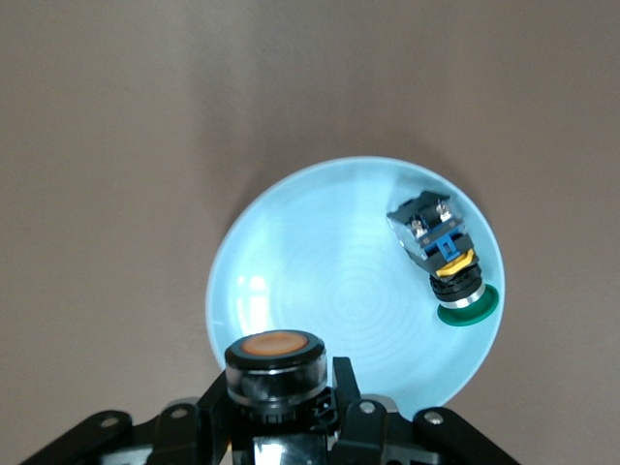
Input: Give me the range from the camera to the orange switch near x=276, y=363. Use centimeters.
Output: 12.1
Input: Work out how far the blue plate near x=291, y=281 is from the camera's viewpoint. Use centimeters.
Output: 23.5
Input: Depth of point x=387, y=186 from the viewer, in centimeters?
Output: 22.3
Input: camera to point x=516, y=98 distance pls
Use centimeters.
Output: 22.4
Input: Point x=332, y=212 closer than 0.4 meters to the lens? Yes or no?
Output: yes
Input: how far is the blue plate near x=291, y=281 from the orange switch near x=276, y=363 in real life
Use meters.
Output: 0.115
